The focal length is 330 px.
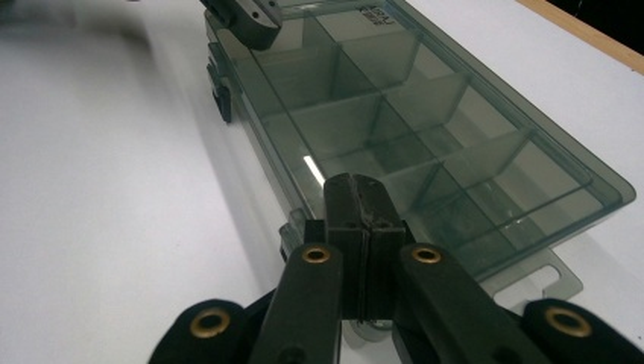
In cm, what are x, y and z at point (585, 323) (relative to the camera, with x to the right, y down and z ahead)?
(4.4, 2.4, 5.5)

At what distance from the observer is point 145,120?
198mm

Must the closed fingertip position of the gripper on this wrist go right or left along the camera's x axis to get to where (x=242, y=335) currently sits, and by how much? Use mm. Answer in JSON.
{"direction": "left", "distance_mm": 22}

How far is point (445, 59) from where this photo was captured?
0.673 feet

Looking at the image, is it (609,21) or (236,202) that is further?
(609,21)

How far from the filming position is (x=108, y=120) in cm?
19.5

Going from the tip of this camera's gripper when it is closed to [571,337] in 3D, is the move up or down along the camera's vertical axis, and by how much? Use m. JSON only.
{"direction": "down", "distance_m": 0.017}

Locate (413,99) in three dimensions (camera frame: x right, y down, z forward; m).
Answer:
(0.052, -0.047, 0.183)

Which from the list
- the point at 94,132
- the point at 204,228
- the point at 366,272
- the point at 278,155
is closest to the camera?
the point at 366,272

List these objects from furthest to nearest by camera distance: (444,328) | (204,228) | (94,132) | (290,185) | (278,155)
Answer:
(94,132), (204,228), (278,155), (290,185), (444,328)

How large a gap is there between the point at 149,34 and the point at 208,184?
0.158m

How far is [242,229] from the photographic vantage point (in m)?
0.160

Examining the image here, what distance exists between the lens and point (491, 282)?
11.9cm

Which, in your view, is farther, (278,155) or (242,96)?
(242,96)

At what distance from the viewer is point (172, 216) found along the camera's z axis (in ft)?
0.528

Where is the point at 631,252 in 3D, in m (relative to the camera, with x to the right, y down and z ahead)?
(0.167, 0.037, 0.176)

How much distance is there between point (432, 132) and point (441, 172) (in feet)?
0.252

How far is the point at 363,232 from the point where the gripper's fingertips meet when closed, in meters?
0.033

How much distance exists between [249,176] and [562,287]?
0.485 feet

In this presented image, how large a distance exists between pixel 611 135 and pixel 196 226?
0.286m

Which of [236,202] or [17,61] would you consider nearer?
[236,202]

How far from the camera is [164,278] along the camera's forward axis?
142 millimetres

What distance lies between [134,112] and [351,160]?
0.136 m

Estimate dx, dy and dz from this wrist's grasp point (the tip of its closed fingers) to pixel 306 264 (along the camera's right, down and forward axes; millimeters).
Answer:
(-12, 9, -43)

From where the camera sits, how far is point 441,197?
0.488 ft

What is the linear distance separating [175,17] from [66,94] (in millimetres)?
114

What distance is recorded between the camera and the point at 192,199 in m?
0.168
